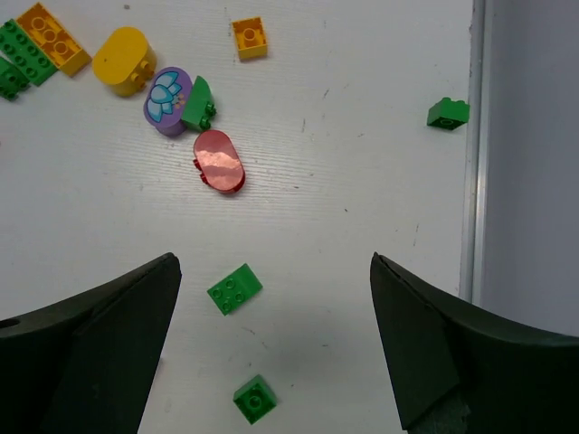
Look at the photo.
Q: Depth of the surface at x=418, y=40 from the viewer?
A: 15.9 inches
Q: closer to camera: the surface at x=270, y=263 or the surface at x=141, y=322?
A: the surface at x=141, y=322
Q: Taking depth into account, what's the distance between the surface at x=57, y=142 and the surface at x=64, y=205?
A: 2.7 inches
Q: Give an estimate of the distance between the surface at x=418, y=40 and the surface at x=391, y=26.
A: 1.4 inches
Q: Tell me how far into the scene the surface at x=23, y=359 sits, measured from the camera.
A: 2.5 inches
